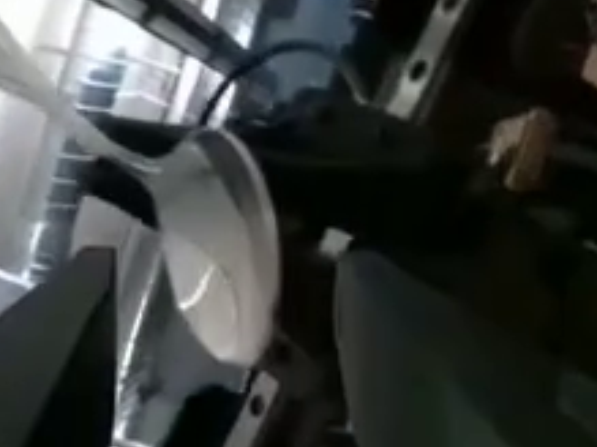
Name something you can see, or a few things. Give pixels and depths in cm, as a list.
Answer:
- spoon (224, 257): 19.9 cm

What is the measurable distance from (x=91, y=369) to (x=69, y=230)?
406.1cm

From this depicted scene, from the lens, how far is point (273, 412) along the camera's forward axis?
242mm

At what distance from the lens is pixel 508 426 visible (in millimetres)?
71

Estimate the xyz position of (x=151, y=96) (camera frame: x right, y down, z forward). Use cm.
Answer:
(-66.6, -56.6, 387.2)

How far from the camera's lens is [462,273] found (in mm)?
238

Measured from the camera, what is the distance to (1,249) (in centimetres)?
399.7

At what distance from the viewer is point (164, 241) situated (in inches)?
7.90

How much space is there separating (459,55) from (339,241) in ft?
0.195

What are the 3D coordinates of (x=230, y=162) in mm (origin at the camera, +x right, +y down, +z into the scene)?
(-16, -14, 198)

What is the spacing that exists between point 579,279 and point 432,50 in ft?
0.265

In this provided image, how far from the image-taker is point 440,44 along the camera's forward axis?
9.27 inches

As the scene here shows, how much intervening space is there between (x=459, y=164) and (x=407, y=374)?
0.146 m

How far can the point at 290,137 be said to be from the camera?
0.758 feet

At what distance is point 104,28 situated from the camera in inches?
144.03
